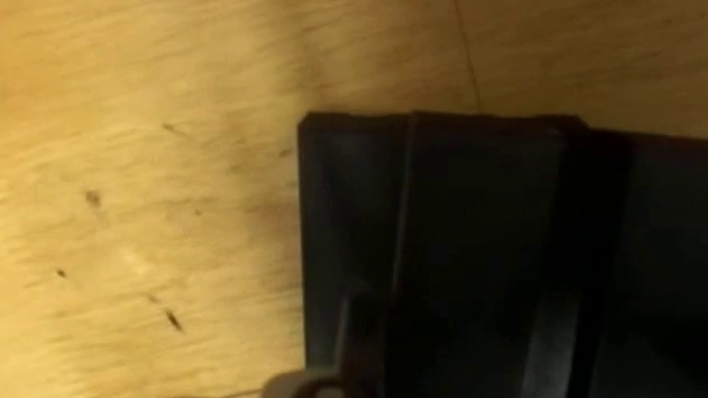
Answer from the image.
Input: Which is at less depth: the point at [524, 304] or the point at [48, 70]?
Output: the point at [524, 304]
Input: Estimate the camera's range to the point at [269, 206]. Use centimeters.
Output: ~20.6 cm
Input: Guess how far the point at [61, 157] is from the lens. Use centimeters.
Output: ~20.7 cm
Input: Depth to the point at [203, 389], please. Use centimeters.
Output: ~22.3 cm
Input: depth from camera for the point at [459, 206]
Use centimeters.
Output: ~14.1 cm
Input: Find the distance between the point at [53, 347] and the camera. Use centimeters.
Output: ~22.3 cm
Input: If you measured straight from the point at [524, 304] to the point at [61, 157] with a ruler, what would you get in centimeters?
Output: ~12.2 cm
